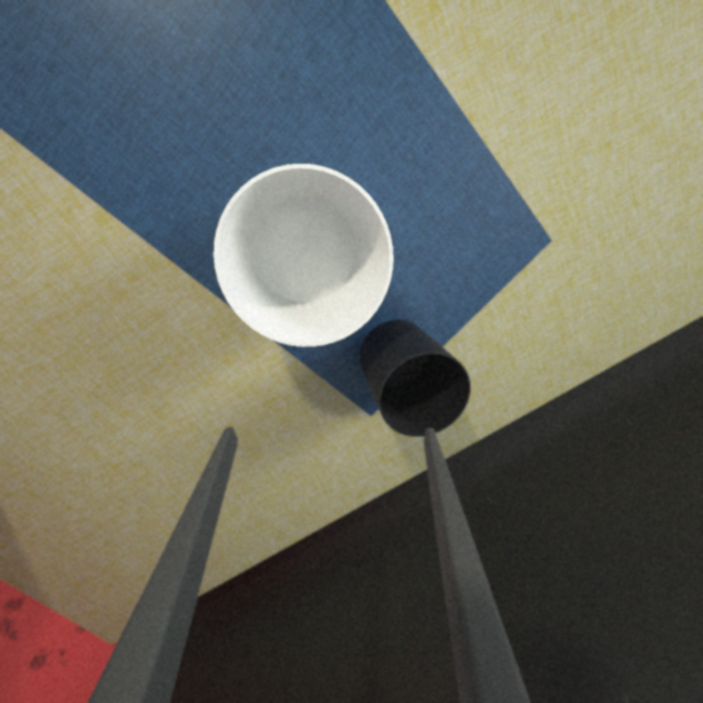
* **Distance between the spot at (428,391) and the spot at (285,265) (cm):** 15.3
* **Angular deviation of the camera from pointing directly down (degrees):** 23
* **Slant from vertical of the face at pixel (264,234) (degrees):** 90
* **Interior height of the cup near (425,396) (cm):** 7.5
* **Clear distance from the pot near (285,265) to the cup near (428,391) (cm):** 3.4
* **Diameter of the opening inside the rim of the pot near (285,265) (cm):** 9.7
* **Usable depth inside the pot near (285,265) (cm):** 6.4
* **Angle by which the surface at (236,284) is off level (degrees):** 82
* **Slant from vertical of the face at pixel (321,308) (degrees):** 15
